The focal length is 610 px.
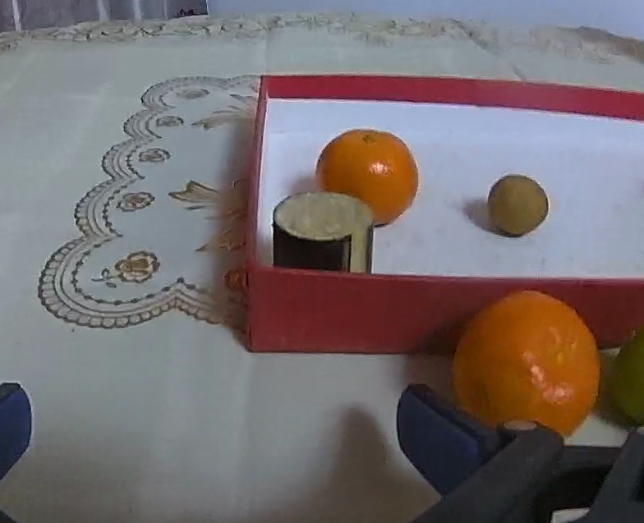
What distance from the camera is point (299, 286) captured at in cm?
18.0

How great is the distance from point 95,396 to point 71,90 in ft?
1.005

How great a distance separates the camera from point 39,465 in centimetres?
15.1

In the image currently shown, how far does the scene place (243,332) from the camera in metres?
0.206

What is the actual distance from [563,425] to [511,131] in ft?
0.760

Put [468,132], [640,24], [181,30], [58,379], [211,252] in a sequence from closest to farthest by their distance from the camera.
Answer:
1. [58,379]
2. [211,252]
3. [468,132]
4. [181,30]
5. [640,24]

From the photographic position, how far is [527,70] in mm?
492

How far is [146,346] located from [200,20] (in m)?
0.487

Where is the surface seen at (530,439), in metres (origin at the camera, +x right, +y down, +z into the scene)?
(0.036, 0.030, 0.097)

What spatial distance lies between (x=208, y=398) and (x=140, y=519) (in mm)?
47

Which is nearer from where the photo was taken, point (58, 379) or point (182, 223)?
point (58, 379)

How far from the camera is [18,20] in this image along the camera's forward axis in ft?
2.730

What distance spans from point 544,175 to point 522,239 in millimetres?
70

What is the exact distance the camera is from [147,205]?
0.899 ft

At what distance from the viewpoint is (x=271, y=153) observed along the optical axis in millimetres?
317

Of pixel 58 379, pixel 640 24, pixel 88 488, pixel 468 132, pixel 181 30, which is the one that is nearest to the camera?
pixel 88 488

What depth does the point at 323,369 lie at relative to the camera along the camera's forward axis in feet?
0.634

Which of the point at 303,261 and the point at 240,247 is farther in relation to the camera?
the point at 240,247

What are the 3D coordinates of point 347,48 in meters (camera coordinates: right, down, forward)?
(0.026, -0.181, 0.504)

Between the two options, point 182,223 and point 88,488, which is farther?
point 182,223

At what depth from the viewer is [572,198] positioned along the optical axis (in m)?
0.295

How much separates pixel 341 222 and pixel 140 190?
131 millimetres

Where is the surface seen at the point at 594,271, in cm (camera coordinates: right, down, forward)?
(11.7, 0.5, 24.4)
